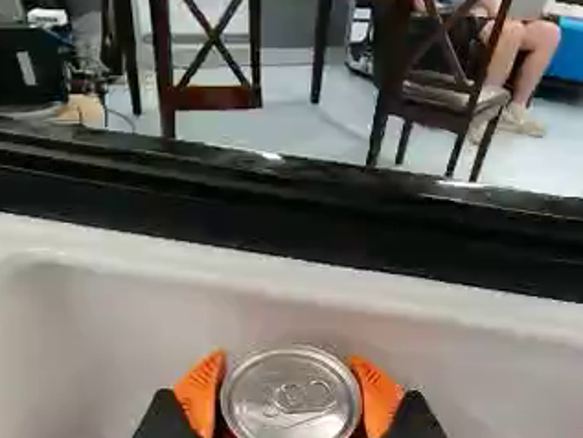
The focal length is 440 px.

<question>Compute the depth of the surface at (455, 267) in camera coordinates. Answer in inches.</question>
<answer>6.1 inches.</answer>
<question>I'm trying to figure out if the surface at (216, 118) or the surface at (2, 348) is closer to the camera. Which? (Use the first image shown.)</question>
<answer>The surface at (2, 348).</answer>
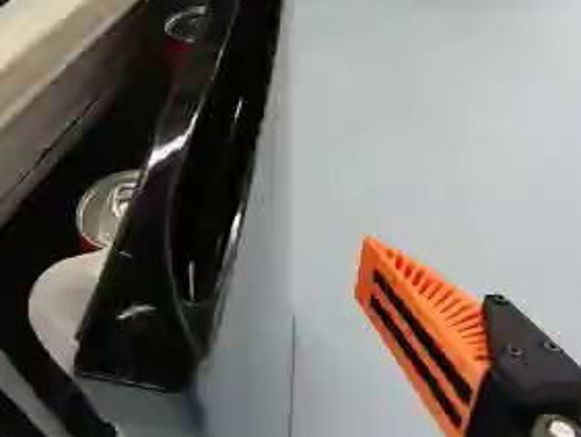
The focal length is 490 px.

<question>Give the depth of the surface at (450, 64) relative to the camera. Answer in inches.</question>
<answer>61.5 inches.</answer>
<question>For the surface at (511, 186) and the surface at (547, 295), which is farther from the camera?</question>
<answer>The surface at (511, 186).</answer>
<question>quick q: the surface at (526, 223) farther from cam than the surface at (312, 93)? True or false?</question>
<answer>False.</answer>
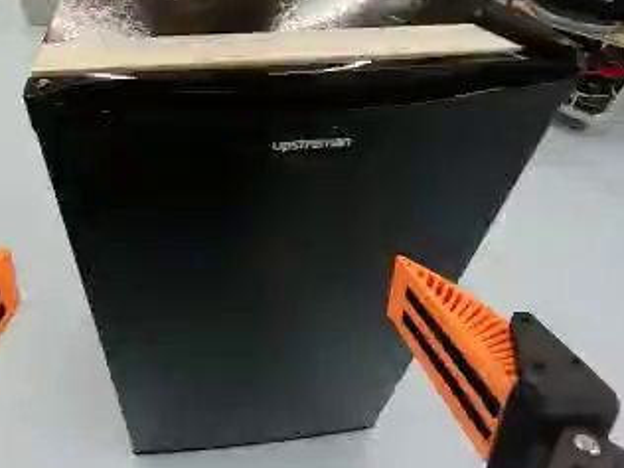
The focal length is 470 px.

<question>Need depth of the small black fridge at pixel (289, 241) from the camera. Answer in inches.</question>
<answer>20.7 inches.</answer>
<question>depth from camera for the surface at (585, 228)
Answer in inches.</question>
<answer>60.1 inches.</answer>
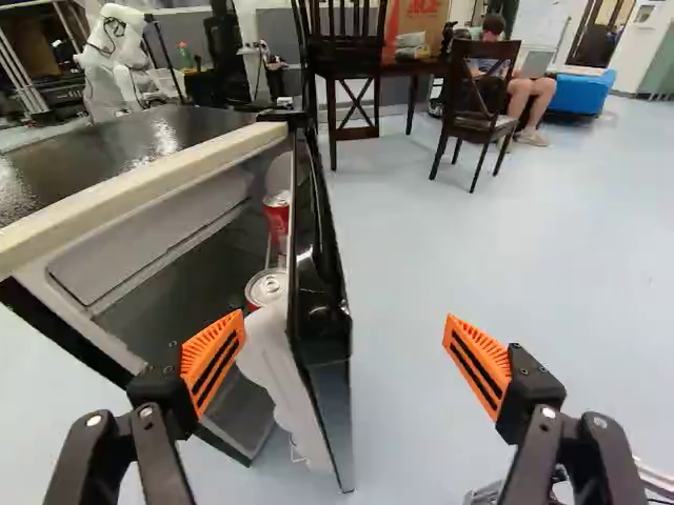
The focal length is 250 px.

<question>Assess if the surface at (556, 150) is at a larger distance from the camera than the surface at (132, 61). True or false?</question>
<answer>True.</answer>
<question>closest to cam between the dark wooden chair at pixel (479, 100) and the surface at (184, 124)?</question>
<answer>The surface at (184, 124).</answer>
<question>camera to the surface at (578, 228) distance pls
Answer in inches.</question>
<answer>61.6 inches.</answer>
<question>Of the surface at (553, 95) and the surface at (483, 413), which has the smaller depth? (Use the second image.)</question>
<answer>The surface at (483, 413).</answer>
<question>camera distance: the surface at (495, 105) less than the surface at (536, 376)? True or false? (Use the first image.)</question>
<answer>False.</answer>
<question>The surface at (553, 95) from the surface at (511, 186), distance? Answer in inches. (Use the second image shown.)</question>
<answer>15.0 inches.</answer>
